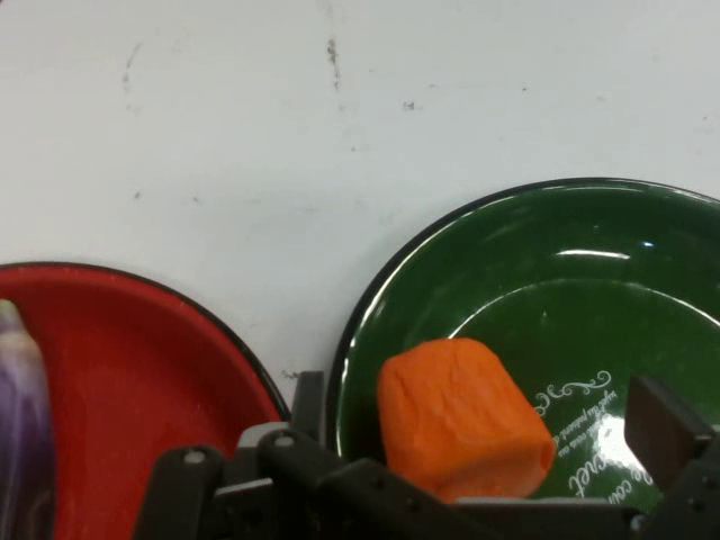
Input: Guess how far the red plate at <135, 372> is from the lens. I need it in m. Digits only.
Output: 0.287
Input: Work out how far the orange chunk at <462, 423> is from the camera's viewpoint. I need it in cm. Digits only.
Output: 21.9
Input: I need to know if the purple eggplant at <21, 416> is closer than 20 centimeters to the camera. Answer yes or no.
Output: No
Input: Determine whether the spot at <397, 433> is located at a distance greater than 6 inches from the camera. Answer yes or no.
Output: Yes
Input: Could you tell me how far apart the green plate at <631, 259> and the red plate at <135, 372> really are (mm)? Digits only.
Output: 218
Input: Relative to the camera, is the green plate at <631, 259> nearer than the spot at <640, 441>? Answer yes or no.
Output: No
